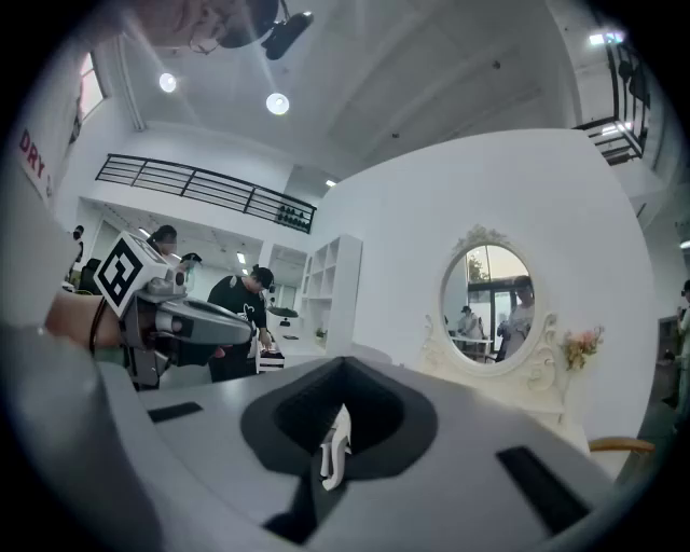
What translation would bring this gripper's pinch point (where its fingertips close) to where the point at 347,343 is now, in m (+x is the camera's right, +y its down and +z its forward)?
(0.028, 0.551, 1.312)

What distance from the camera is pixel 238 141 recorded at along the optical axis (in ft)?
10.514

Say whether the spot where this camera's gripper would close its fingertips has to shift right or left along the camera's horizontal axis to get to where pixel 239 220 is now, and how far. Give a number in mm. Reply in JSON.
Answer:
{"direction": "left", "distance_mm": 2201}

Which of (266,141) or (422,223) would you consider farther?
(266,141)

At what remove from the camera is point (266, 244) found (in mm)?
3170

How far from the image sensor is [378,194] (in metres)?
1.669

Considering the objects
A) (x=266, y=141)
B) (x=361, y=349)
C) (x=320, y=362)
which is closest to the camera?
(x=320, y=362)

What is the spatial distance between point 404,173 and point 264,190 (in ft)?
10.815

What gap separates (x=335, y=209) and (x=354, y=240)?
130.2 cm

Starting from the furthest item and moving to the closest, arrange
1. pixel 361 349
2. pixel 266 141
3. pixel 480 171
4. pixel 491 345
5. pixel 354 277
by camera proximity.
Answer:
pixel 266 141
pixel 354 277
pixel 361 349
pixel 480 171
pixel 491 345

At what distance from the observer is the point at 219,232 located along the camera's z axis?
285.0cm

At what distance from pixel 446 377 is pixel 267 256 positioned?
3.383m

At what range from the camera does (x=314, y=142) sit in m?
3.673

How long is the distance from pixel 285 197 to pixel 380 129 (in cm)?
311.3

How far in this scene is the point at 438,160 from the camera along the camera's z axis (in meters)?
1.042

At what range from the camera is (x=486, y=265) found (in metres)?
0.674

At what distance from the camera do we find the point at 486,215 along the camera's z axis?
2.268 feet

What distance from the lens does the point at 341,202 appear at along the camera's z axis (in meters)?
2.571

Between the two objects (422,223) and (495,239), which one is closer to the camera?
(495,239)

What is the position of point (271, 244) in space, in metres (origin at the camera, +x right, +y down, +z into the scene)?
(-1.567, -0.699, 3.214)

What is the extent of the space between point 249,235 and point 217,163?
235.2cm

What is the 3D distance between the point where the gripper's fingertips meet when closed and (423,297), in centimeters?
99.1

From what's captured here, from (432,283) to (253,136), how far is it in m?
5.245

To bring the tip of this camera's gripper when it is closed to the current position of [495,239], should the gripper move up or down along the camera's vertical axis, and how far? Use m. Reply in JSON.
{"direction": "up", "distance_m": 0.232}

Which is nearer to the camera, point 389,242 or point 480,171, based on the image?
point 480,171

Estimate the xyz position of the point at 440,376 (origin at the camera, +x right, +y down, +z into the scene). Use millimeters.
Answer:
(493, 517, 695)

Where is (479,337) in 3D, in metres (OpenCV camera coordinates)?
(0.649, 0.295, 0.629)
